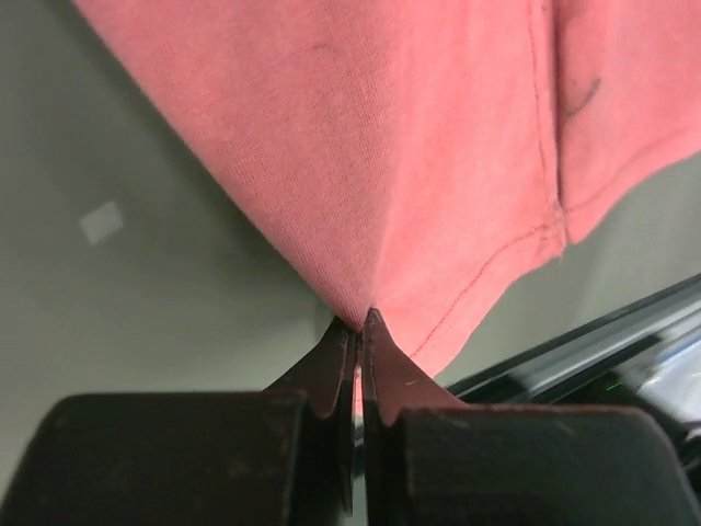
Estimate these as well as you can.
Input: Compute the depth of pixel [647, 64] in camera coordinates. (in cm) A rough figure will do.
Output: 19 cm.
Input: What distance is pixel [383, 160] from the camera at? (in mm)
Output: 135 mm.
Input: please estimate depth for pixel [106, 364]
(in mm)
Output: 123 mm.
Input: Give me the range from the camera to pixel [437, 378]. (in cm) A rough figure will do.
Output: 22 cm.
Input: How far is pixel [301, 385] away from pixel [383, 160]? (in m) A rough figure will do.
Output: 0.08 m.
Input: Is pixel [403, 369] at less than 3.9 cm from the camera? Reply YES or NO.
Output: NO.
